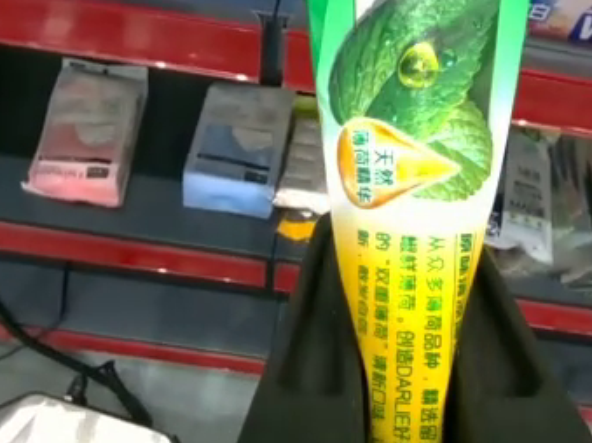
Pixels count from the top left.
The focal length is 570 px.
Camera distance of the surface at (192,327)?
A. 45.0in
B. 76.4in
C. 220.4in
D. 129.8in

A

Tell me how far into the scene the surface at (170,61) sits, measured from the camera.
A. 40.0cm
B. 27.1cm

A

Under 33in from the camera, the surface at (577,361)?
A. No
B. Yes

A

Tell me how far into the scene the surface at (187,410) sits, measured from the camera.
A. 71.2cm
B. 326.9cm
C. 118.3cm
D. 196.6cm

C

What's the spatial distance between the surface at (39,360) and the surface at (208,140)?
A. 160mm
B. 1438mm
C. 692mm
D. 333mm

C

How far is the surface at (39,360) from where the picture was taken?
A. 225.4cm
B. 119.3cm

B

